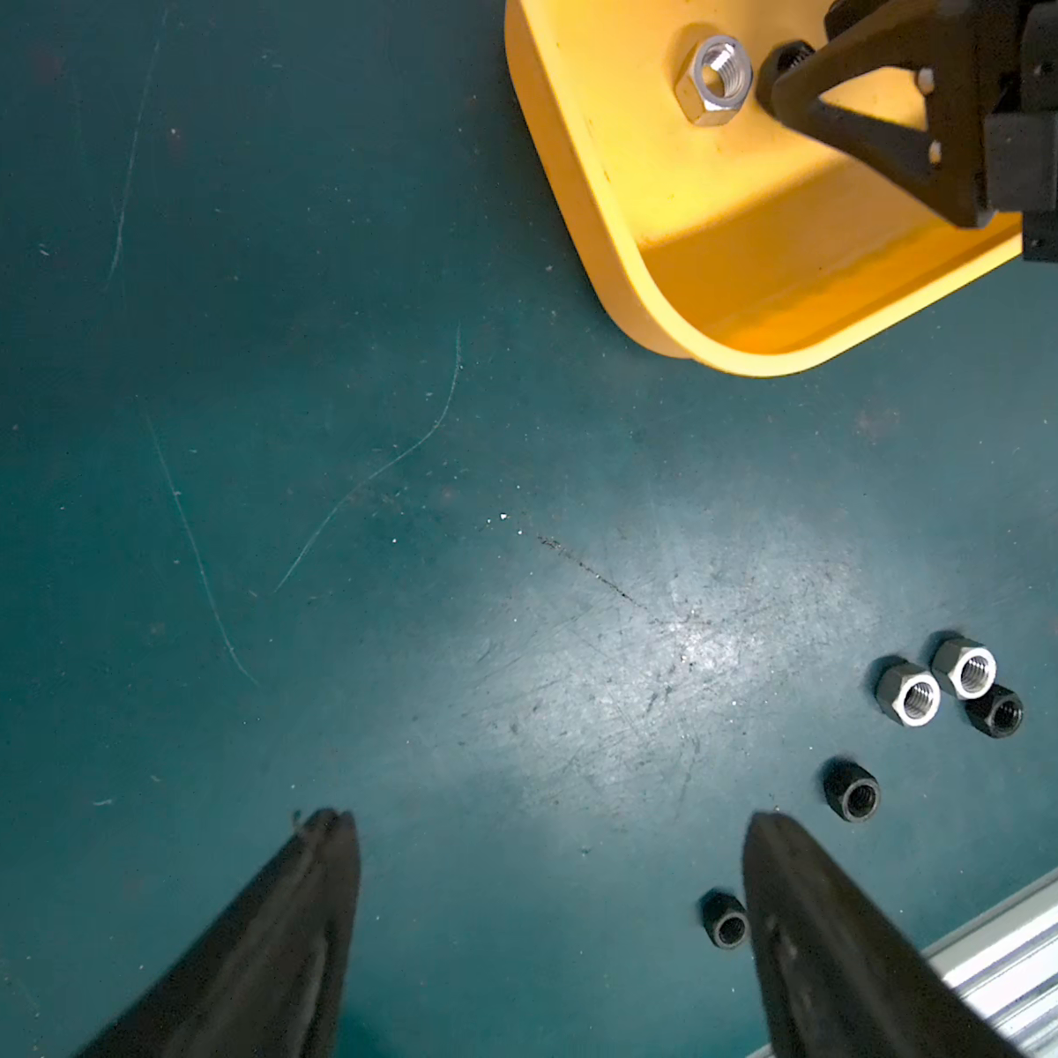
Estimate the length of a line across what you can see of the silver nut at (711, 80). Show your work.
True span ≈ 2.6 cm
Opposite edges: (684, 67), (748, 97)
Span in pixels = √((748 − 684)² + (97 − 67)²) = 71 px
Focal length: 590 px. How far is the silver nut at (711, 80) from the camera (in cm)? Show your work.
Distance = focal length × true span / span in pixels = 590 × 2.6 / 71 = 21.6 cm
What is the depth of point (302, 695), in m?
0.221
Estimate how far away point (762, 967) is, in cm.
9.2
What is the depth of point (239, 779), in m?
0.220
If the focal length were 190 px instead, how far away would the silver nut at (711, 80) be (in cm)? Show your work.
Distance = focal length × true span / span in pixels = 190 × 2.6 / 71 = 7.0 cm
